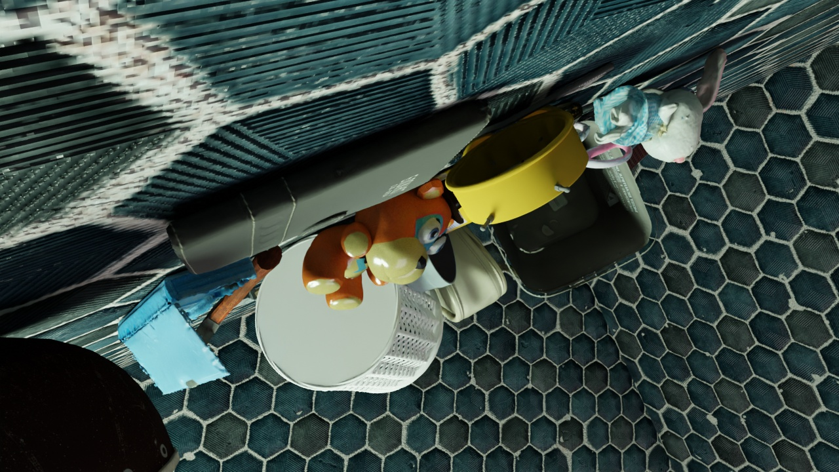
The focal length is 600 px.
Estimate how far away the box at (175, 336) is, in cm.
64.6
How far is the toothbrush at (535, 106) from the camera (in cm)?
49.4
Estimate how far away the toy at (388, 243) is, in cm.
58.1
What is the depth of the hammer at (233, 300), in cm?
74.2
